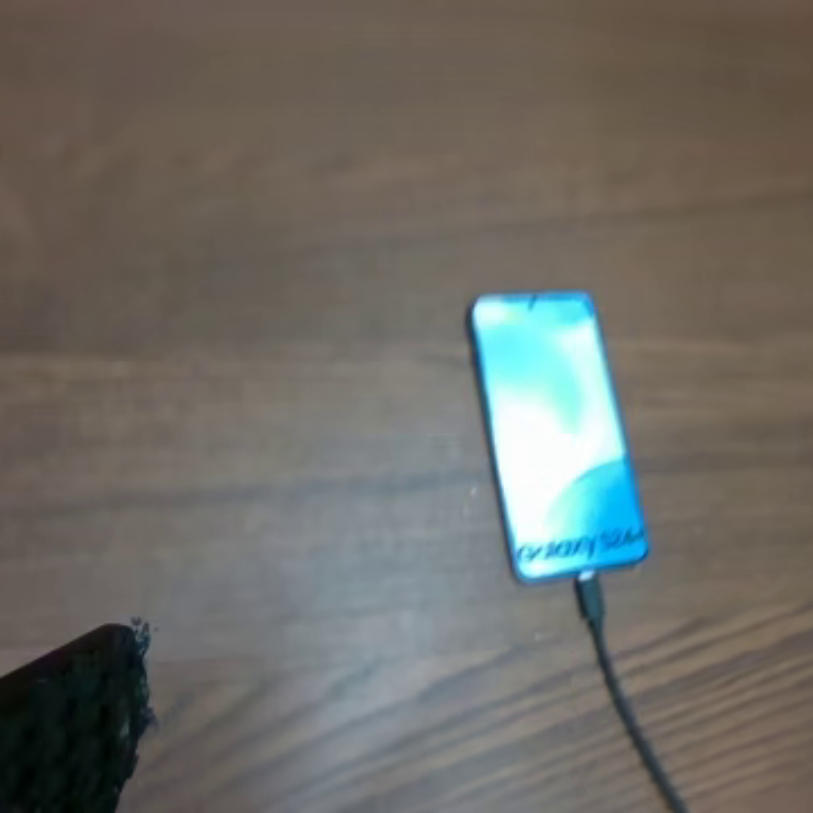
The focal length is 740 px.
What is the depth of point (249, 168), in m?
0.412
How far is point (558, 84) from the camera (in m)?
0.496
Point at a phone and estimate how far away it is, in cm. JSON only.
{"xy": [552, 405], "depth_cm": 40.5}
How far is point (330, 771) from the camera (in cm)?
32.5
